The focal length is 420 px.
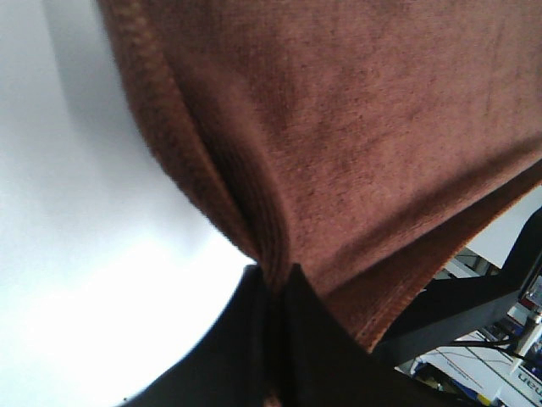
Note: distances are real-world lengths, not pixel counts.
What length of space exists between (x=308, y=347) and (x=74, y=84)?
7.8 cm

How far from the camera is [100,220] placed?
0.400ft

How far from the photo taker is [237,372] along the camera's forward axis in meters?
0.07

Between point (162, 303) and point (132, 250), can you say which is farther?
point (162, 303)

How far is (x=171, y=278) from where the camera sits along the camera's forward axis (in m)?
0.15

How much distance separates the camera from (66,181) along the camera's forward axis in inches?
4.30

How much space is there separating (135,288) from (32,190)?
0.176ft

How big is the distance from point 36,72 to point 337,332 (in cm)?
8.4

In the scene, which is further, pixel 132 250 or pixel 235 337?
pixel 132 250

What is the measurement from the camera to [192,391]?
6.2cm

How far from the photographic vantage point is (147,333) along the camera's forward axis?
161 mm

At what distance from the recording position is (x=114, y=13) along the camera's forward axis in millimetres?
93

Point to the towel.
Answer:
(339, 127)

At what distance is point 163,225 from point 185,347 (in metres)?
0.07

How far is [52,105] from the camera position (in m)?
0.10

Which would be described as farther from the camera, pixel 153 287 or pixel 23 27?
pixel 153 287

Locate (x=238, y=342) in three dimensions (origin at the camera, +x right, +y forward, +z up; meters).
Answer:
(-0.006, 0.078, -0.029)

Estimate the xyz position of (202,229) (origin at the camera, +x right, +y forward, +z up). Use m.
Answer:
(-0.024, 0.150, -0.016)
